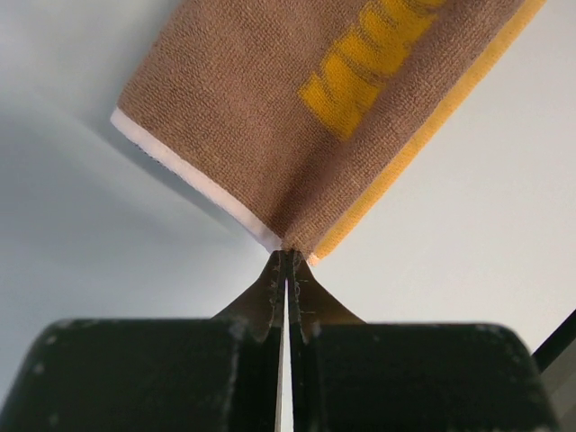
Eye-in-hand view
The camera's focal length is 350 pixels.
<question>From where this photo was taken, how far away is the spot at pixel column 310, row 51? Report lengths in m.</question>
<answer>~0.145m</answer>
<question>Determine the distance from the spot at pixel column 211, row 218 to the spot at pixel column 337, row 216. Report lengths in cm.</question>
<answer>~6.3cm</answer>
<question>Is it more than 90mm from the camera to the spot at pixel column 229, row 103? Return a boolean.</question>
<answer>true</answer>
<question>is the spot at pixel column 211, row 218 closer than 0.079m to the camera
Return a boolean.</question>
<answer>false</answer>
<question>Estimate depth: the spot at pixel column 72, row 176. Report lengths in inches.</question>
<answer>~5.9in</answer>
